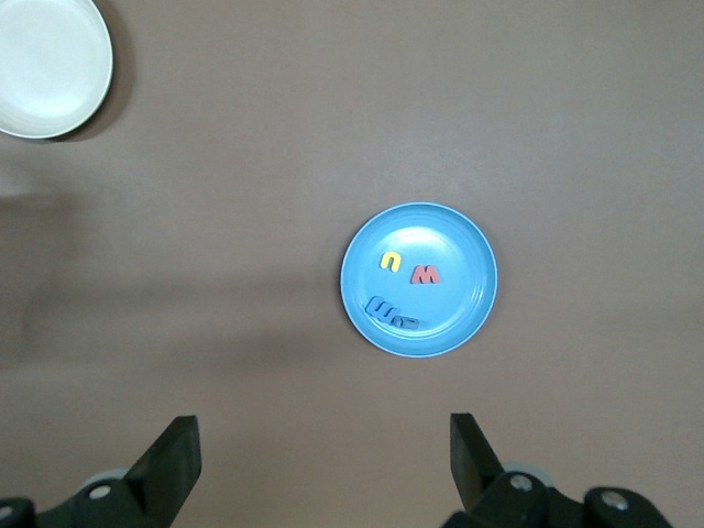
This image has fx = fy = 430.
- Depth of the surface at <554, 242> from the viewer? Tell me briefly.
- The camera sees the surface at <554, 242> at a depth of 0.553 m.
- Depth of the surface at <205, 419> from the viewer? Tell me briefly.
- The camera sees the surface at <205, 419> at a depth of 0.578 m.
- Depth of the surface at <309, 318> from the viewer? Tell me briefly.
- The camera sees the surface at <309, 318> at a depth of 0.563 m.
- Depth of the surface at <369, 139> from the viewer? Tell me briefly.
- The camera sees the surface at <369, 139> at a depth of 0.538 m.
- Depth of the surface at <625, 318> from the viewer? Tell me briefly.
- The camera sees the surface at <625, 318> at a depth of 0.564 m.
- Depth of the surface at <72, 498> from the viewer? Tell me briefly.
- The camera sees the surface at <72, 498> at a depth of 0.102 m.
